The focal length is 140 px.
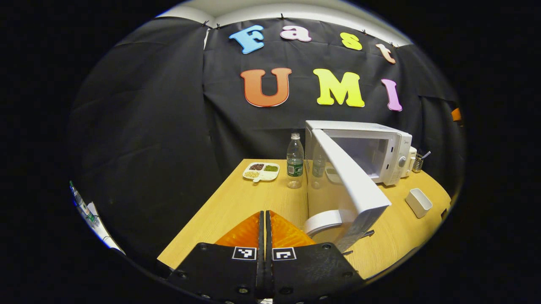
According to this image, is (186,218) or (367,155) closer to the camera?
(367,155)

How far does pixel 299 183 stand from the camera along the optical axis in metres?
0.48

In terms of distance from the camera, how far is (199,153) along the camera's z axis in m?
0.75

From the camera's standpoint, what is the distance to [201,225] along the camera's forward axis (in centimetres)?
30.3

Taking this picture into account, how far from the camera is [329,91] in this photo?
2.302 feet

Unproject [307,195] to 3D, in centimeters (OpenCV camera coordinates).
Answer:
(13.0, 15.8, 43.4)

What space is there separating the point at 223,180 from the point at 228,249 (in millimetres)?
915

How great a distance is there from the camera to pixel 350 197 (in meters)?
0.10

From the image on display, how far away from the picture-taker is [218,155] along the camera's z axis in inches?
33.28

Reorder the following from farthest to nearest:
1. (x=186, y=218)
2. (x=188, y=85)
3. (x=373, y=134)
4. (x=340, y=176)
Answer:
(x=186, y=218) → (x=188, y=85) → (x=373, y=134) → (x=340, y=176)

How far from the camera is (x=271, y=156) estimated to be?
82.9cm

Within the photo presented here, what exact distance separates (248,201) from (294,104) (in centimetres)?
64.8

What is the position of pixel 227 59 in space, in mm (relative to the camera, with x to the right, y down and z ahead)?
(-280, -724, 651)

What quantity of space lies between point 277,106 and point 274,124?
129 mm

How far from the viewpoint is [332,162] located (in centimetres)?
15.8

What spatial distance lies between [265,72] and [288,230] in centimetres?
88.2

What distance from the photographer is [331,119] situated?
751 millimetres

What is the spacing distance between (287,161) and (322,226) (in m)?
0.37

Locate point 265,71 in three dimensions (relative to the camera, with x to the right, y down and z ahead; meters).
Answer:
(-0.028, -0.583, 0.689)

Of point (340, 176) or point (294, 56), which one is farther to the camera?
point (294, 56)

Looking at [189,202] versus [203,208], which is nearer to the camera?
[203,208]

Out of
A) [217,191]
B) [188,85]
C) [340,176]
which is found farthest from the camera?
[188,85]

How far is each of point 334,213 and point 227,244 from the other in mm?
106
